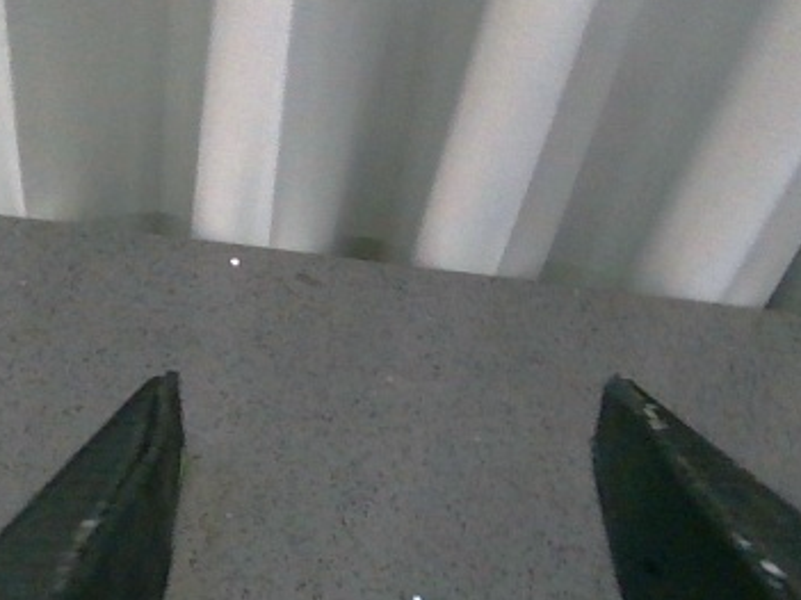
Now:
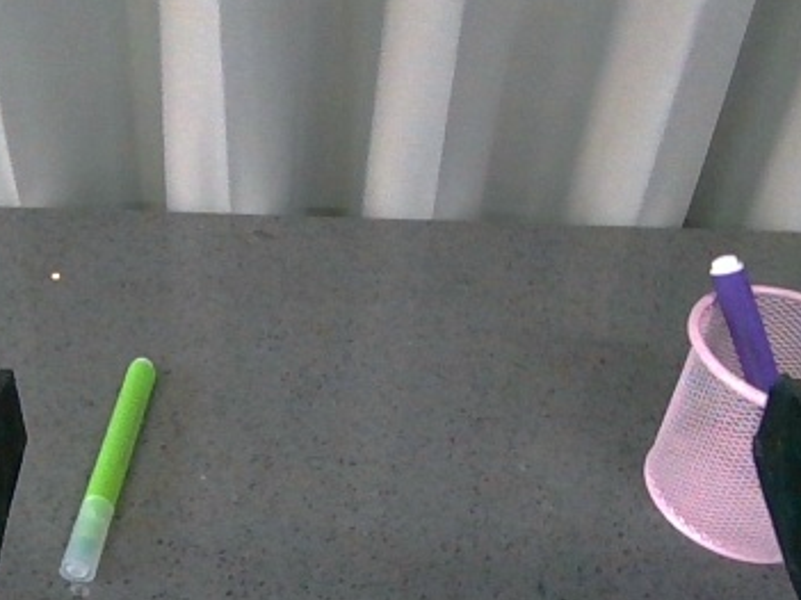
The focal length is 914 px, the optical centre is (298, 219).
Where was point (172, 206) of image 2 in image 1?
[199, 233]
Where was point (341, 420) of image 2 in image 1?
[401, 539]
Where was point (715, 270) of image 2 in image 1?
out of view
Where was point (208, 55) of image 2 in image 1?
[268, 73]
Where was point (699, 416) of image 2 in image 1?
out of view
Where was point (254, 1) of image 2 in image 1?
[330, 14]
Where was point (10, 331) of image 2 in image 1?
[8, 385]
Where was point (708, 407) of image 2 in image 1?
out of view
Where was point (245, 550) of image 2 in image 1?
out of view
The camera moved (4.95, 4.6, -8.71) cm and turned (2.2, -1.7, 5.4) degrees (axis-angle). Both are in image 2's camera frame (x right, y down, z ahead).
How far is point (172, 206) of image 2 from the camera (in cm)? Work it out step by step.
Same point in image 1: (199, 233)
Lens distortion: small
With the camera's turn undone = (199, 233) rotated by (-2.2, 1.7, -5.4) degrees = (230, 276)
Shift in y = 276 - 206 = 70 px
Pixels from centre = 276 - 219 = 57 px
Depth = (focal length * move down - pixels from centre * move ahead) / shift = (914 * 4.6 - 57 * (-8.71)) / 70 = (4204.4 - (-496.47)) / 70 = 4700.87 / 70 = 67.2 cm
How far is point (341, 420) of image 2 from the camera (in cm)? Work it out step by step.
Same point in image 1: (401, 539)
Lens distortion: small
With the camera's turn undone = (401, 539) rotated by (-2.2, 1.7, -5.4) degrees = (462, 568)
Shift in y = 568 - 420 = 148 px
Pixels from centre = 568 - 219 = 349 px
Depth = (focal length * move down - pixels from centre * move ahead) / shift = (914 * 4.6 - 349 * (-8.71)) / 148 = (4204.4 - (-3039.79)) / 148 = 7244.19 / 148 = 48.9 cm
